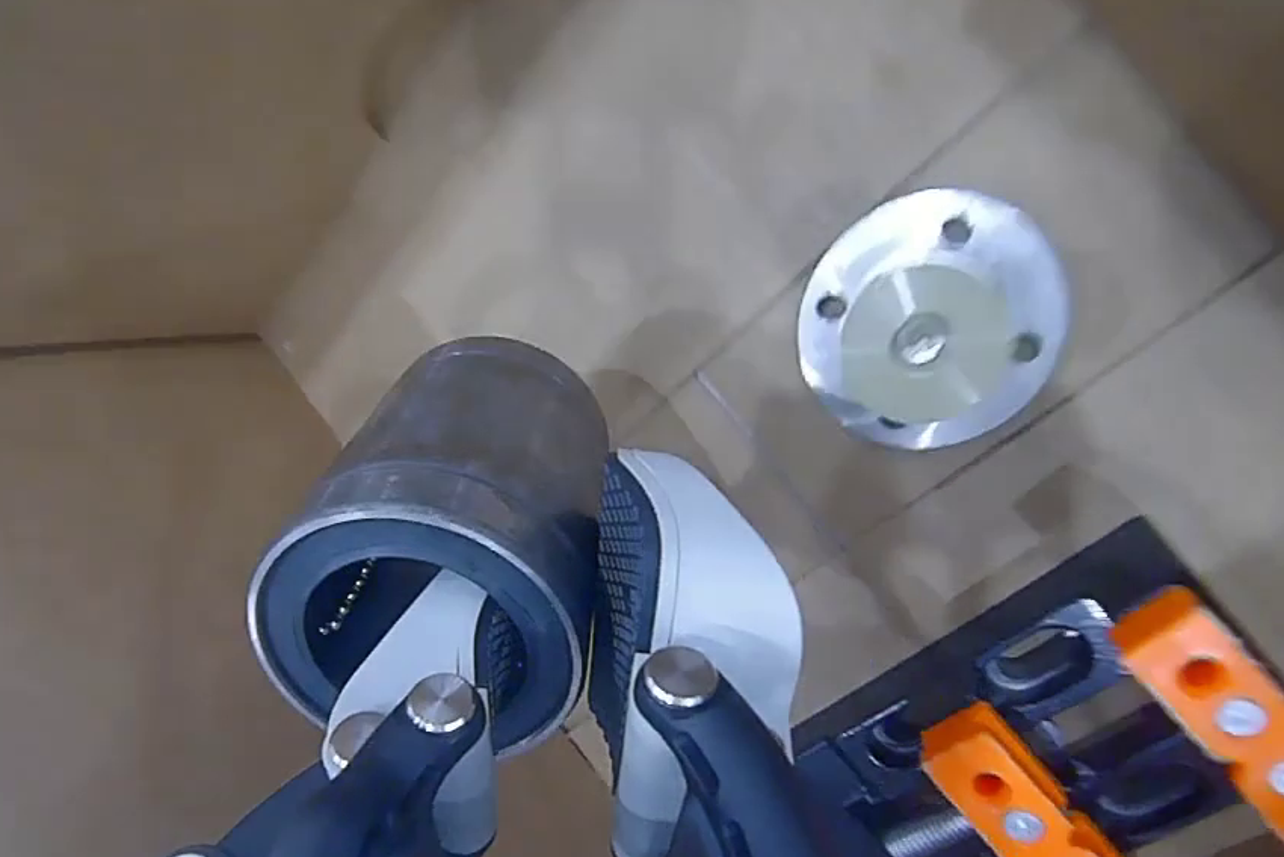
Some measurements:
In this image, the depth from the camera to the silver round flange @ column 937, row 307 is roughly 7 inches.
